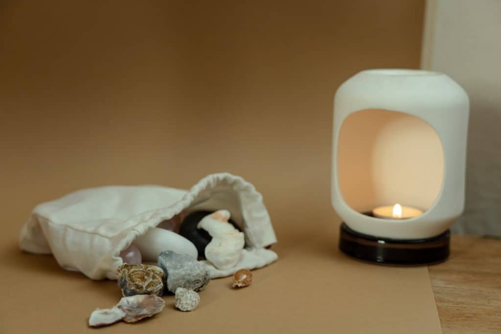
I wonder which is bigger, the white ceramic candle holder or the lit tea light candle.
the white ceramic candle holder

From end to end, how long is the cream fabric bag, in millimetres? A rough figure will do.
178 mm

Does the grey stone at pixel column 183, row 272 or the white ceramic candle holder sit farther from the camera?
the white ceramic candle holder

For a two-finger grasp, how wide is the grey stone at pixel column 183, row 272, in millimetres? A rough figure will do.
37 mm

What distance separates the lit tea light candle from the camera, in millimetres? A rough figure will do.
797 mm

